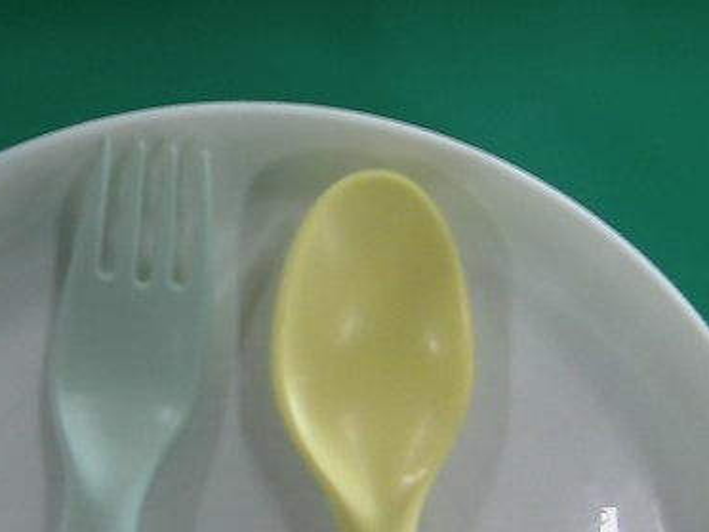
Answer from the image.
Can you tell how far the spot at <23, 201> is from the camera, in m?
0.141
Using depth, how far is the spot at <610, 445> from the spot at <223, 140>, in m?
0.085
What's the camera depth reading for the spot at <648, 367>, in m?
0.154
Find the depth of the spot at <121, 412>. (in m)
0.147
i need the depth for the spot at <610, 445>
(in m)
0.159
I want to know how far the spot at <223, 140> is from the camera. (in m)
0.140
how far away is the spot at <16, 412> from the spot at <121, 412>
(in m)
0.019
